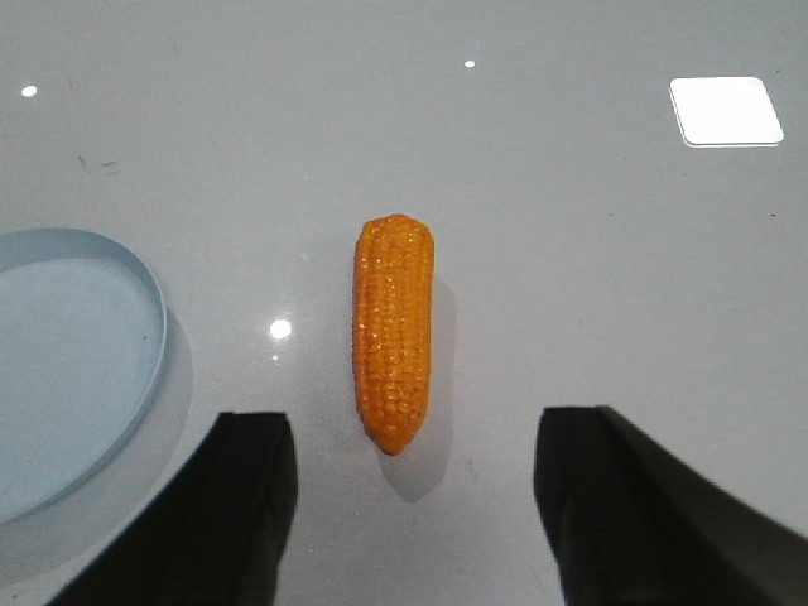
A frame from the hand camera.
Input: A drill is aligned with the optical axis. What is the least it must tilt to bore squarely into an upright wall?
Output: approx. 58°
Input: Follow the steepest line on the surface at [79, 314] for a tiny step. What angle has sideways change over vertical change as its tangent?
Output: approx. 89°
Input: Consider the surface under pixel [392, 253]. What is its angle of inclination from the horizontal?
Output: approx. 2°
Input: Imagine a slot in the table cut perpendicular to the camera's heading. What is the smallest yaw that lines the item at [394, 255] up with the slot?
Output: approx. 89°
